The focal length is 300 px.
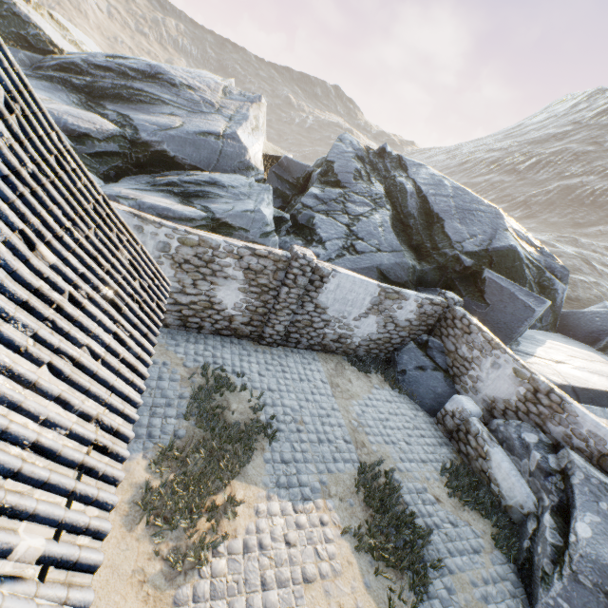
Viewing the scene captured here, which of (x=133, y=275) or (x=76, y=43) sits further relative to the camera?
(x=76, y=43)

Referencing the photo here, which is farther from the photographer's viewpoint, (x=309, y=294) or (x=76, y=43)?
(x=76, y=43)

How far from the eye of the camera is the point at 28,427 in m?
2.02

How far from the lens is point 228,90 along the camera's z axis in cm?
1897

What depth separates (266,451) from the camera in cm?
654

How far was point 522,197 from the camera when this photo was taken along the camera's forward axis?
66.7 m

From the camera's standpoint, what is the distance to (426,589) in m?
5.45

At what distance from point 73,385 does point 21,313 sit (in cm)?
68

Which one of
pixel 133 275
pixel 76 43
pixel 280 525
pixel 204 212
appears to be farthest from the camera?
pixel 76 43

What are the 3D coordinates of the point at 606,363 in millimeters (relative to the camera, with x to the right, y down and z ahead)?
(11757, 2307, 11812)

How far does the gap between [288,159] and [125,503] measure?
18504 millimetres

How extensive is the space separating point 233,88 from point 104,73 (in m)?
7.05

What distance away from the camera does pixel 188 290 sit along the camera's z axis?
321 inches

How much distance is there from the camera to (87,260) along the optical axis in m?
3.26

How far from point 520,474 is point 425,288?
7.53 m

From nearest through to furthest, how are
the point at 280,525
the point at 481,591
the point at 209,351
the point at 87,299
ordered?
the point at 87,299
the point at 280,525
the point at 481,591
the point at 209,351

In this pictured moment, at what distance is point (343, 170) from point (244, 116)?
6519 mm

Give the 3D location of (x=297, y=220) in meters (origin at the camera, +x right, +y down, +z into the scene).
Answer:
(-0.29, -3.84, 14.05)

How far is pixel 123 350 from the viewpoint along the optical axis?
10.6ft

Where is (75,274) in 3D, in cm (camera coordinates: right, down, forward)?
(-231, -30, 307)

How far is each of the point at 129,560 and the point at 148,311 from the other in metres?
3.57

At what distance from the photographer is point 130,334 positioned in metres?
3.42

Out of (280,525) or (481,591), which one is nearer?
(280,525)
